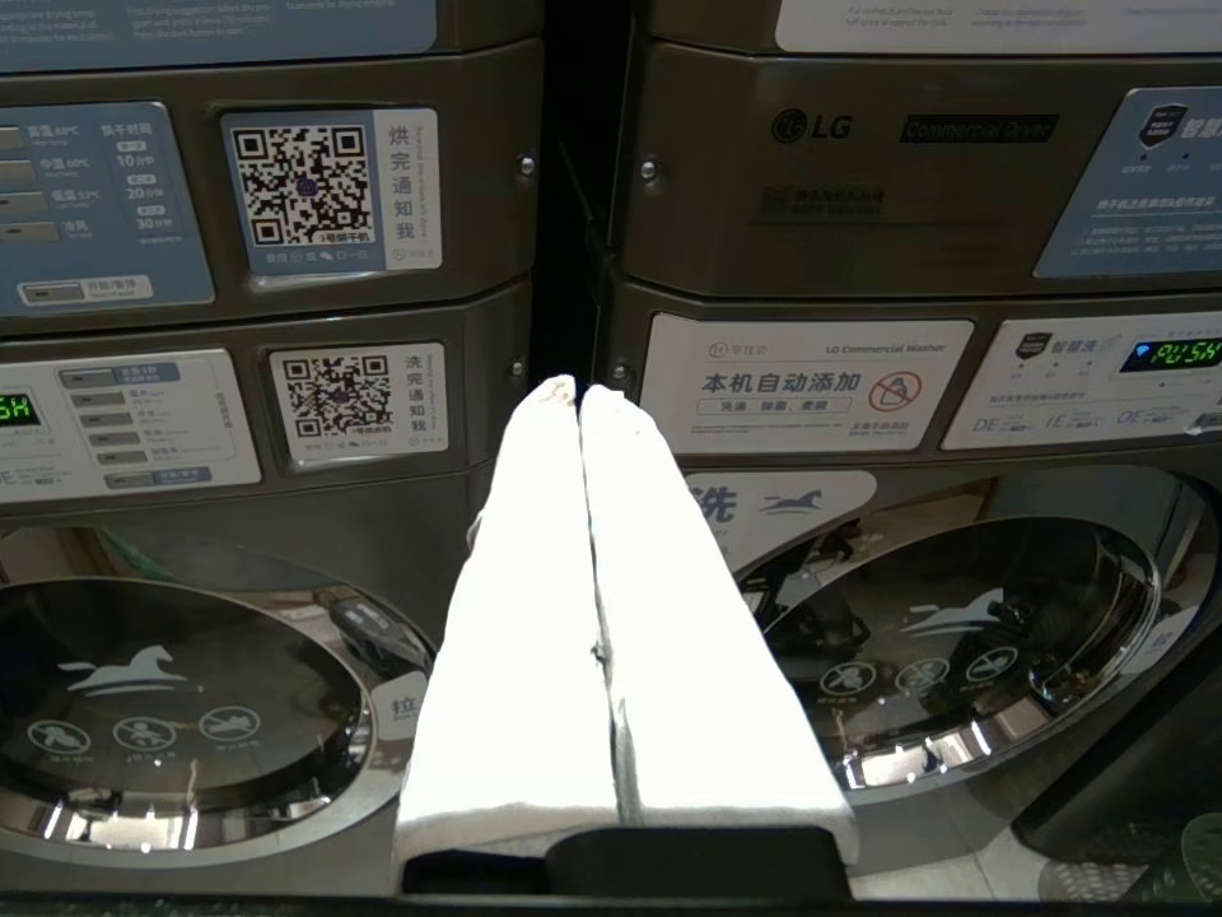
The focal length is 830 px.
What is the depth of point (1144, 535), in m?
0.700
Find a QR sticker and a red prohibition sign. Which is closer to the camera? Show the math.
QR sticker: pixel (304, 163), depth: about 40.4 cm
Red prohibition sign: pixel (899, 390), depth: about 53.6 cm
Compare the depths: 40.4 < 53.6
Closer: QR sticker
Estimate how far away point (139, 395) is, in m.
0.481
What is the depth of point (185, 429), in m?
0.503
